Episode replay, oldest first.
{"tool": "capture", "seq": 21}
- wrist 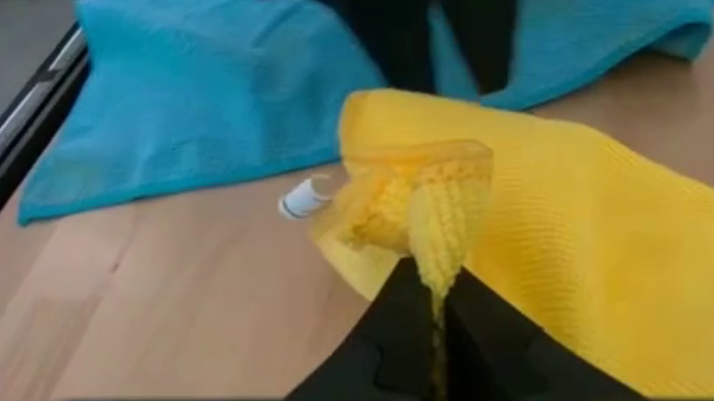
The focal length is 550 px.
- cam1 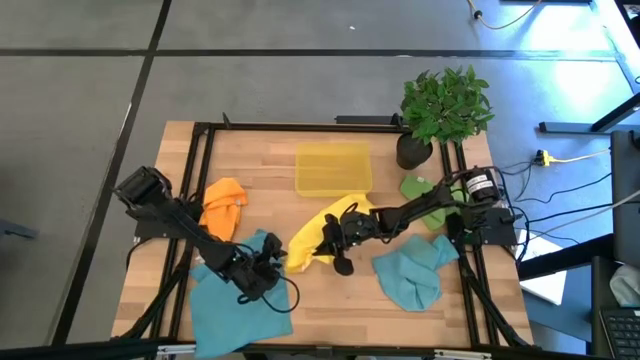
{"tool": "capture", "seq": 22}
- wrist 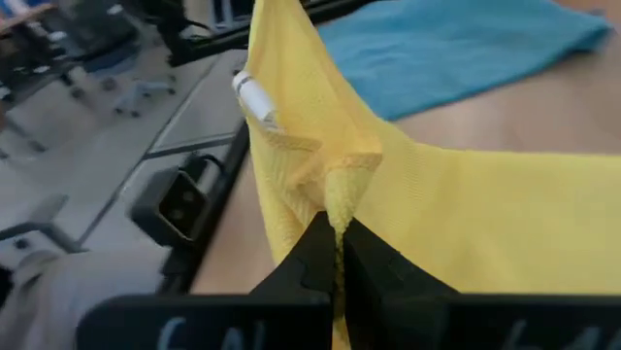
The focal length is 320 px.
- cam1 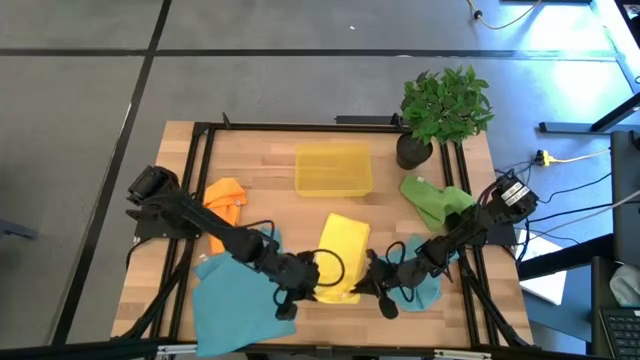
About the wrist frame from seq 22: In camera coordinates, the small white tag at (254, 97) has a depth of 5 inches.
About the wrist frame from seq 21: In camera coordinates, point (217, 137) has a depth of 10 inches.
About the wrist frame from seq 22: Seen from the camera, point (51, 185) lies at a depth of 100 inches.
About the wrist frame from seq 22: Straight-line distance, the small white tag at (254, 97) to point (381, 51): 12 inches.
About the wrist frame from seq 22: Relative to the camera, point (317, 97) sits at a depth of 5 inches.
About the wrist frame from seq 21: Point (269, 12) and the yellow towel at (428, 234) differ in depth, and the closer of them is the yellow towel at (428, 234).
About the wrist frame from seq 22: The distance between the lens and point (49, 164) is 113 inches.
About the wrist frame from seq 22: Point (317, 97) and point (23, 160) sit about 166 inches from each other.
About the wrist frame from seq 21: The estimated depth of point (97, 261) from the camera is 9 inches.
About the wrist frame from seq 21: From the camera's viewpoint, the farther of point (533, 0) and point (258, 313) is point (533, 0).
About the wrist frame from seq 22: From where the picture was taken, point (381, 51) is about 15 inches away.
